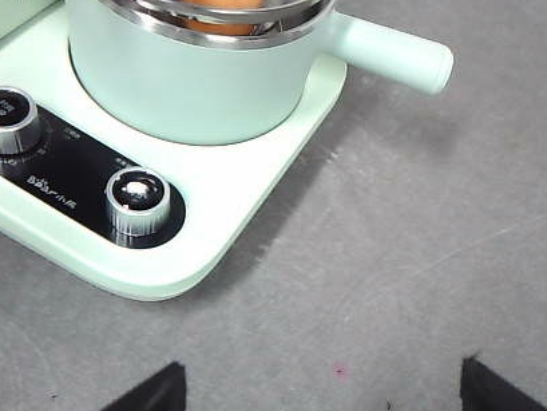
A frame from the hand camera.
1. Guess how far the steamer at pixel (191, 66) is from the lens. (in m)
That's 0.33 meters.
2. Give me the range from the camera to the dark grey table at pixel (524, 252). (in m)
Maybe 0.46 meters.
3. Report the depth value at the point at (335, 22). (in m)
0.37 meters.
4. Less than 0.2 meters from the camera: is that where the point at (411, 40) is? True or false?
False
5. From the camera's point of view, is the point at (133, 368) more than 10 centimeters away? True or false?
True
